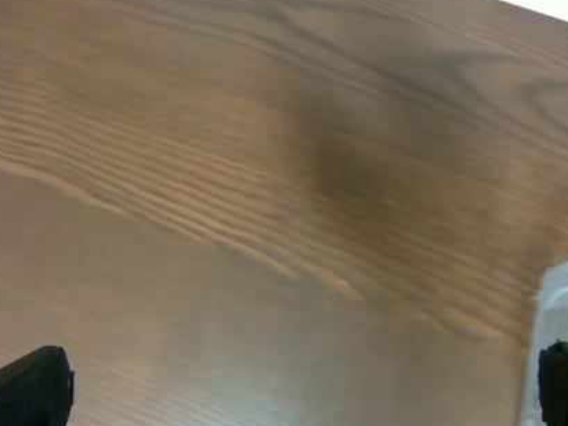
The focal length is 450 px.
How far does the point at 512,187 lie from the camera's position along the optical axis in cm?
40.1

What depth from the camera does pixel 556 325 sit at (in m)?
0.35

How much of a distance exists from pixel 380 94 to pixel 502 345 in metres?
0.25

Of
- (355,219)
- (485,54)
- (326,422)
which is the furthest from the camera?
(485,54)

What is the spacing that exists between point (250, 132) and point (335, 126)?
0.08m

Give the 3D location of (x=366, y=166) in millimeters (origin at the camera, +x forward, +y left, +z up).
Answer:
(414, -78, 43)

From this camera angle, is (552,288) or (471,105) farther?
(471,105)

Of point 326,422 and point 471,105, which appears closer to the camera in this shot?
point 326,422

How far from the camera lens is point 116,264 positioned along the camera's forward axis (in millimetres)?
401

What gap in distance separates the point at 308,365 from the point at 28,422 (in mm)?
309

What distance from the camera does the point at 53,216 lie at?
417 mm

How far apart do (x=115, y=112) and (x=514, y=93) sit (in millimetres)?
391

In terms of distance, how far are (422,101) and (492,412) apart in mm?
285

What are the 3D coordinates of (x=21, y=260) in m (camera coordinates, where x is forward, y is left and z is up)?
(0.407, 0.225, -0.041)

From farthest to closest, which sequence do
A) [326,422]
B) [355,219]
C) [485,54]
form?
[485,54] > [355,219] > [326,422]

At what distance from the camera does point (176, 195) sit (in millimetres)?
416

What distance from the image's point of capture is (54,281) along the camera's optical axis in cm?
40.1

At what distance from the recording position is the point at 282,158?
420 mm

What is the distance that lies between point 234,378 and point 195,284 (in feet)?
0.28

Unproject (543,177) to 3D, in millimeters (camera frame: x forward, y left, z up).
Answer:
(401, -246, 33)

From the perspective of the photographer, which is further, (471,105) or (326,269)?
(471,105)

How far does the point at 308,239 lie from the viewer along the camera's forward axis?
0.40 meters

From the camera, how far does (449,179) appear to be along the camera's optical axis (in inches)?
15.99
